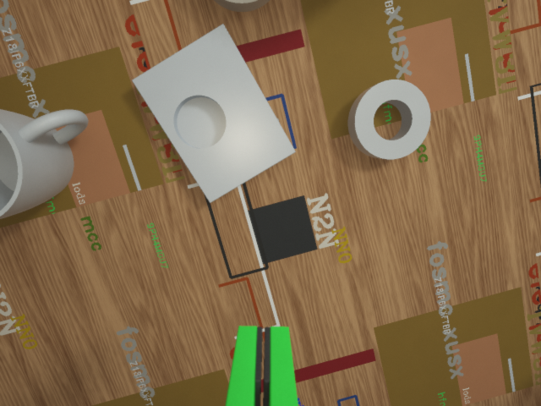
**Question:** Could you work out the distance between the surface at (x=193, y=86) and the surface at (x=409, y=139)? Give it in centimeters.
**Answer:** Approx. 17.8 cm.

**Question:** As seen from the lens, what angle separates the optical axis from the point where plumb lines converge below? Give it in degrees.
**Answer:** Approx. 10°.

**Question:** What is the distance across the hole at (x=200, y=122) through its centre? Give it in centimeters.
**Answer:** Approx. 4.1 cm.

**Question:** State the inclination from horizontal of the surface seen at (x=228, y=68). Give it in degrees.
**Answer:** Approx. 0°.

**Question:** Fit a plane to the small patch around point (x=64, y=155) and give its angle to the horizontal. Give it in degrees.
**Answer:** Approx. 82°.

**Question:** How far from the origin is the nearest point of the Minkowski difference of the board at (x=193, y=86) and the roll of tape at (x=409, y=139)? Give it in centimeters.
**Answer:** Approx. 5.1 cm.

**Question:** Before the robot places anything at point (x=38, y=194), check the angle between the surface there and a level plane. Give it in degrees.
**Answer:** Approx. 88°.

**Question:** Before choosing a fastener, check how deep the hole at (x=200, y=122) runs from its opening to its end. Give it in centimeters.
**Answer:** Approx. 1.2 cm.

